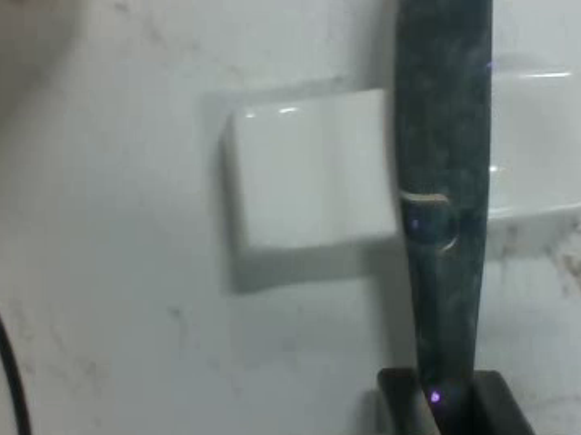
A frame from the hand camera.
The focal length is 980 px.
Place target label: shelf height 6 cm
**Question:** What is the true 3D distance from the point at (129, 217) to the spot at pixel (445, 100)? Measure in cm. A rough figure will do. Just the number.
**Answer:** 7

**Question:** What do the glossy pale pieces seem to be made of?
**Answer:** Shiny ceramic or plastic

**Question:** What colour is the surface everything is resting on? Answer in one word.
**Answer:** White

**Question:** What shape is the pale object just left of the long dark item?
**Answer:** Roughly square, with slightly rounded corners

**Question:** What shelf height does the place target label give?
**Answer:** The label gives a shelf height of 6 cm.

